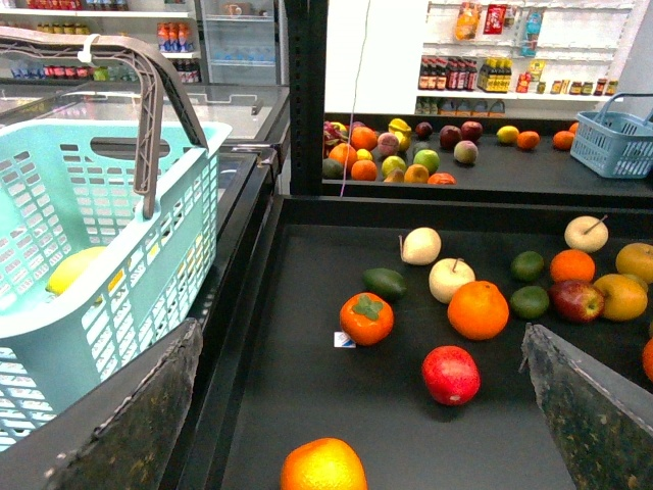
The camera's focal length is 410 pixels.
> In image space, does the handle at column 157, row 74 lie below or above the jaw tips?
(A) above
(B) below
A
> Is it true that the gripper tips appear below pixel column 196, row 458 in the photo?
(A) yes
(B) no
B
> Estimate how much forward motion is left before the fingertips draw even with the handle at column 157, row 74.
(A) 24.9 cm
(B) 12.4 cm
A
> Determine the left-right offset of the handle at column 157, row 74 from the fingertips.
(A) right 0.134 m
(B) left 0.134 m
B
